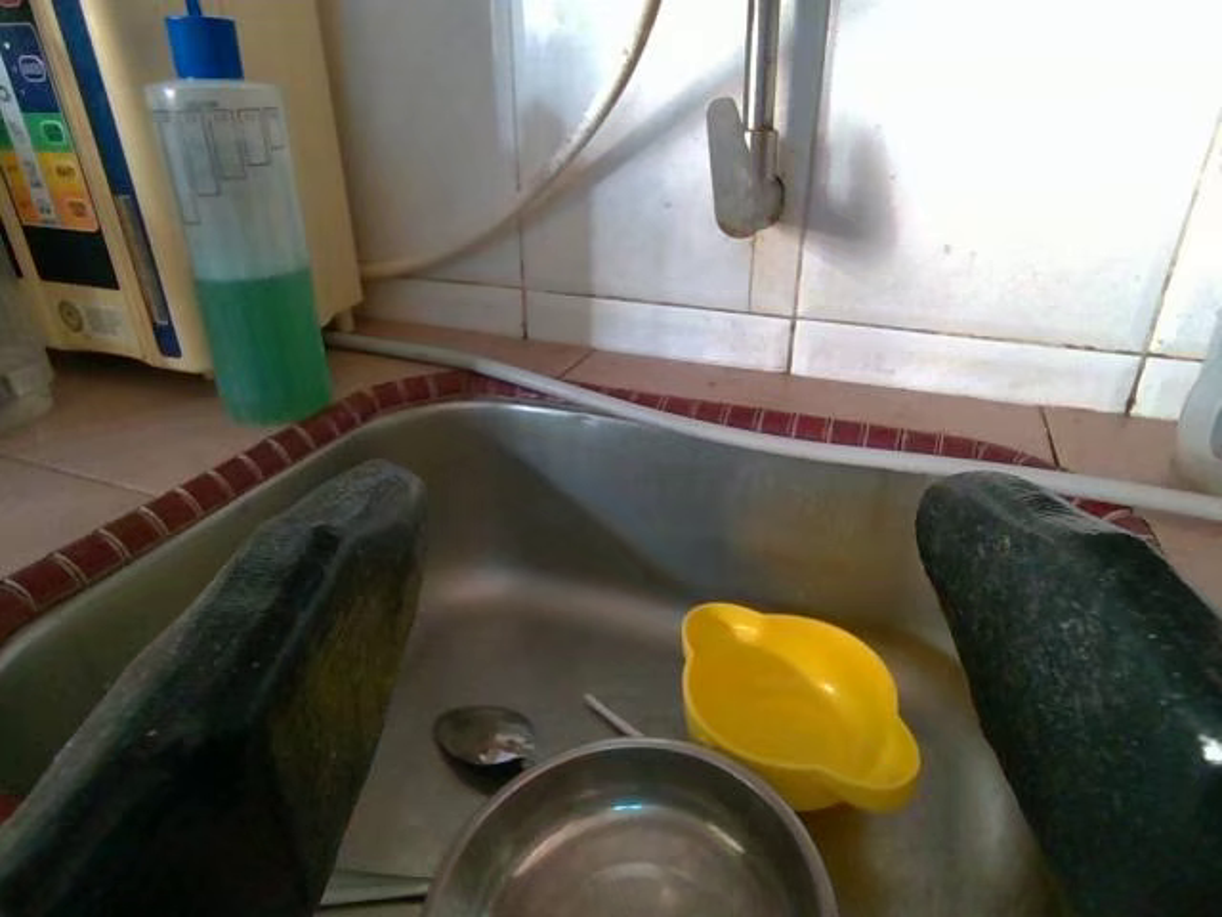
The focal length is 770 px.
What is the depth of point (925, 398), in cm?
44.4
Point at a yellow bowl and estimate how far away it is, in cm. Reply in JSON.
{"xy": [791, 728], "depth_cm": 38.9}
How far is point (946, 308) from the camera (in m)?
0.434
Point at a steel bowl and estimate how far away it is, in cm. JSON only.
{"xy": [632, 831], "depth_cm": 34.4}
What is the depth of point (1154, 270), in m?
0.391
